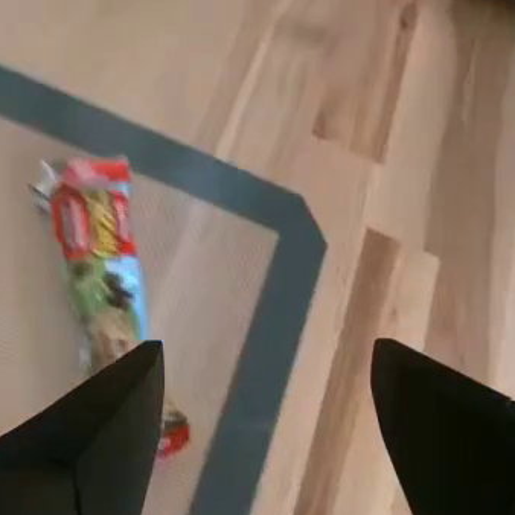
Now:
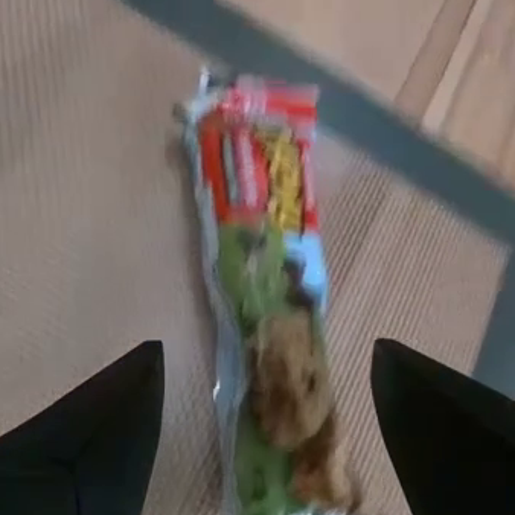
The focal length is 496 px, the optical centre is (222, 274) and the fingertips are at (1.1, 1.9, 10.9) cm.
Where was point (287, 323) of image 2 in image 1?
[107, 315]
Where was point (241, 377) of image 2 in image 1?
[87, 346]
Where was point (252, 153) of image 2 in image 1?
[81, 218]
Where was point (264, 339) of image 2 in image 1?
[95, 325]
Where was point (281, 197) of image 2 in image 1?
[103, 236]
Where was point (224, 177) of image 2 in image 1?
[66, 231]
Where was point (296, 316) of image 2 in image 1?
[113, 314]
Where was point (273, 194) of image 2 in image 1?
[98, 235]
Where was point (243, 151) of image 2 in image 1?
[75, 218]
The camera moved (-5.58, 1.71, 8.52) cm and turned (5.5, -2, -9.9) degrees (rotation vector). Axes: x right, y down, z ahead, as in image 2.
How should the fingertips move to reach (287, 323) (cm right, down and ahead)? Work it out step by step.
Same point in image 1: (107, 315)
Lens distortion: small
Corrected for the turn = (107, 315) rotated by (-5.5, 2, 9.9) degrees = (114, 344)
Disparity in x = 114 - 287 = -173 px
Pixels from centre = 114 - 222 = -108 px
Depth = (focal length · move right - pixels from centre · move ahead) / disparity = (496 · (-5.58) - (-108) · 8.52) / (-173) = (-2767.68 - (-920.16)) / (-173) = -1847.52 / (-173) = 10.7 cm
Right of the camera = (x - centre x) · depth / focal length = (287 - 222) · 10.7 / 496 = 1.4 cm
Down from the camera = (y - centre y) · depth / focal length = (323 - 274) · 10.7 / 496 = 1.1 cm
From the fingertips = (right, down, depth) - fingertips = (1.4, 1.1, 10.7) - (1.1, 1.9, 10.9) = (0.3, -0.8, -0.2) cm
Is that point where the fingertips would close? yes
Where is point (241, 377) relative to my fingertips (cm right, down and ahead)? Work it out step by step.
Same point in image 1: (87, 346)
Lens distortion: small
Corrected for the turn = (87, 346) rotated by (-5.5, 2, 9.9) degrees = (89, 371)
Disparity in x = 89 - 241 = -152 px
Pixels from centre = 89 - 222 = -133 px
Depth = (focal length · move right - pixels from centre · move ahead) / disparity = (496 · (-5.58) - (-133) · 8.52) / (-152) = (-2767.68 - (-1133.16)) / (-152) = -1634.52 / (-152) = 10.8 cm
Right of the camera = (x - centre x) · depth / focal length = (241 - 222) · 10.8 / 496 = 0.4 cm
Down from the camera = (y - centre y) · depth / focal length = (377 - 274) · 10.8 / 496 = 2.2 cm
From the fingertips = (right, down, depth) - fingertips = (0.4, 2.2, 10.8) - (1.1, 1.9, 10.9) = (-0.7, 0.3, -0.1) cm
Is that point where the fingertips would close? yes
